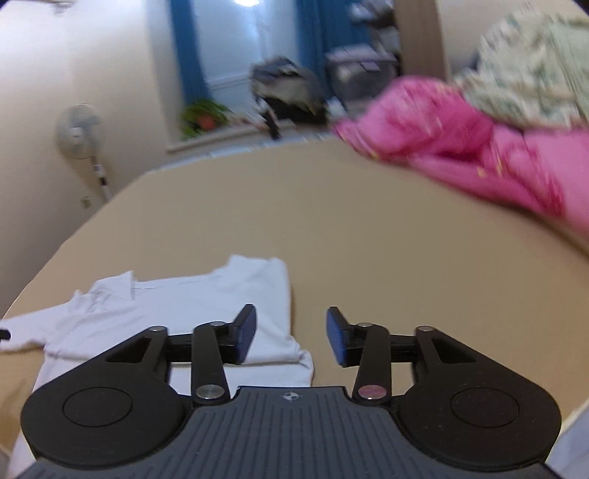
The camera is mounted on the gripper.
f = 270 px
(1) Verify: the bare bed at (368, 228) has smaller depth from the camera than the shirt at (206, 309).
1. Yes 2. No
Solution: 2
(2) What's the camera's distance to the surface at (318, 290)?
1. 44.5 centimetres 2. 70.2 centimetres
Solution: 1
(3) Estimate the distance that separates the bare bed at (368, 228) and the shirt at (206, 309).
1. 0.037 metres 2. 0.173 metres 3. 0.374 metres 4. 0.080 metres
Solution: 3
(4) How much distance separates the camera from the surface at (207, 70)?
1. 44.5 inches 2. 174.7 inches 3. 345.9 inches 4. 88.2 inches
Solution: 4
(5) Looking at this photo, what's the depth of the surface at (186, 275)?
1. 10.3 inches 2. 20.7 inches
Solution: 2
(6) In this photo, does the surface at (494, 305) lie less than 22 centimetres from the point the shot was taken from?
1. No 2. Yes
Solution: 1
